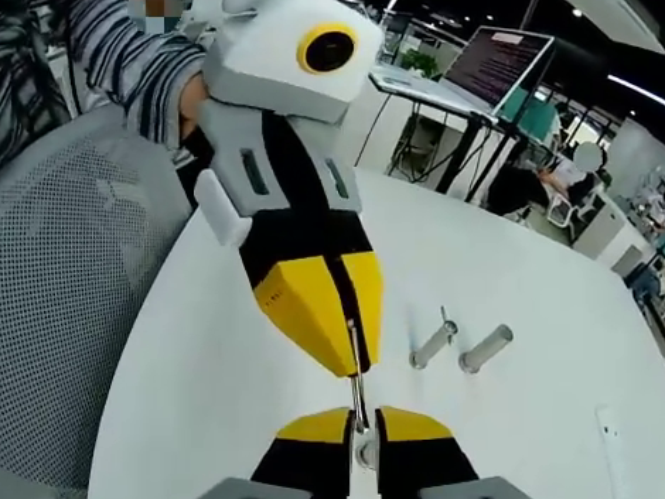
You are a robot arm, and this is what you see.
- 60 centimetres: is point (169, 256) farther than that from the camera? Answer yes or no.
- no
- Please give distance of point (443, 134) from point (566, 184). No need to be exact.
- about 110 centimetres
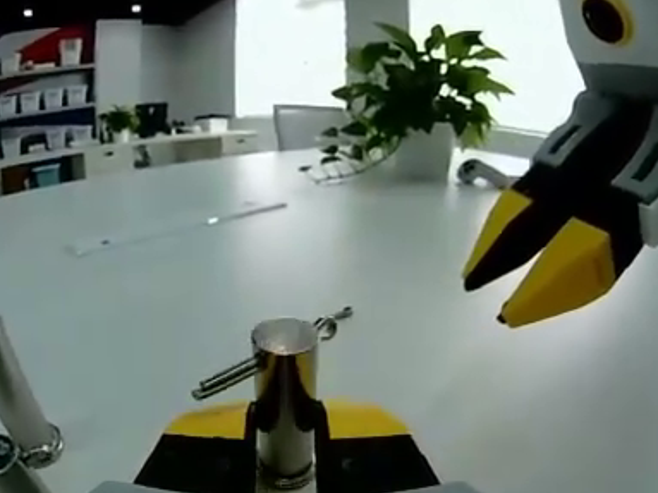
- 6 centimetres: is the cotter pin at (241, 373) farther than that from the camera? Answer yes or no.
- yes
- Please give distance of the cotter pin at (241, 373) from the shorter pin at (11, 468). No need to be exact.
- about 7 centimetres
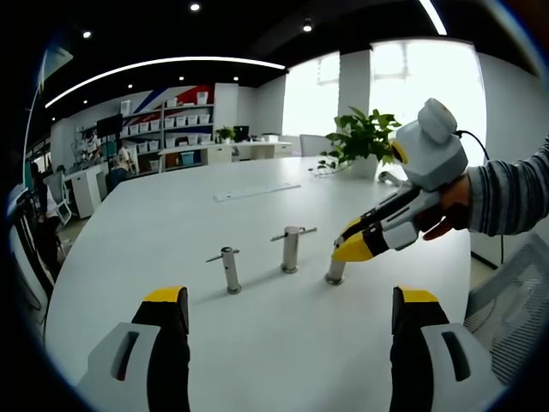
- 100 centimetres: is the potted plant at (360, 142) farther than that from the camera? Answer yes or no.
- no
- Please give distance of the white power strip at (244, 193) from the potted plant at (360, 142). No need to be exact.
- about 60 centimetres
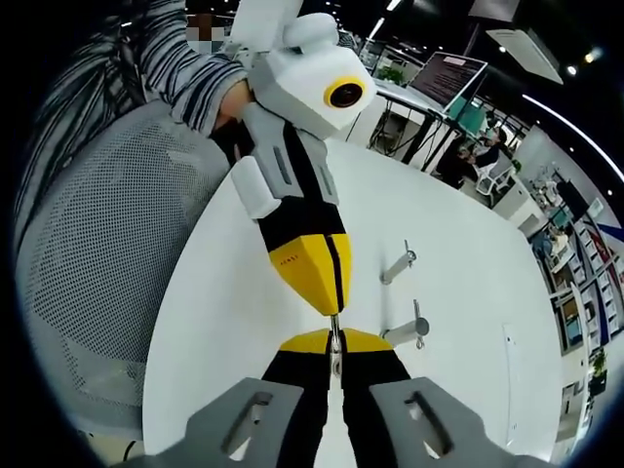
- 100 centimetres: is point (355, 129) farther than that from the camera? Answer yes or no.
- yes
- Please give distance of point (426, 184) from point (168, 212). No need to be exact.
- about 56 centimetres
